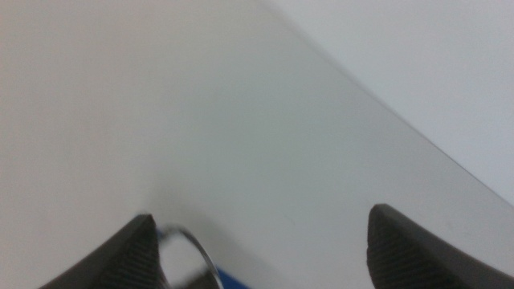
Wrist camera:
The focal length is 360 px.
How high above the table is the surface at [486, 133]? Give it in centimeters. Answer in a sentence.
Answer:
Its height is 4.6 cm.
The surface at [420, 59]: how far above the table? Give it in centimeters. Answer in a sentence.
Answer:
It's 7.2 cm up.
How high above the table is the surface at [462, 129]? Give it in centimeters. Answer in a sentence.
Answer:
It's 2.6 cm up.
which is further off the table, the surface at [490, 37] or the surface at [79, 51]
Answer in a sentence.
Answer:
The surface at [490, 37] is higher.
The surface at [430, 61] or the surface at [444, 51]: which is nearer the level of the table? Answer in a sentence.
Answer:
It's the surface at [430, 61].
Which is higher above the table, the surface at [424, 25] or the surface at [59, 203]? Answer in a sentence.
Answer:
The surface at [424, 25] is higher.
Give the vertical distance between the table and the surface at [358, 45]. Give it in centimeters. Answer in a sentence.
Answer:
Its height is 2.7 cm.
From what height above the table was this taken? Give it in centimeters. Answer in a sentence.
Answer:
The camera is at 37.0 cm.
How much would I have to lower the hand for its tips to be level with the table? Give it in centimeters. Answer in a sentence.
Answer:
I'd estimate 25.6 cm.
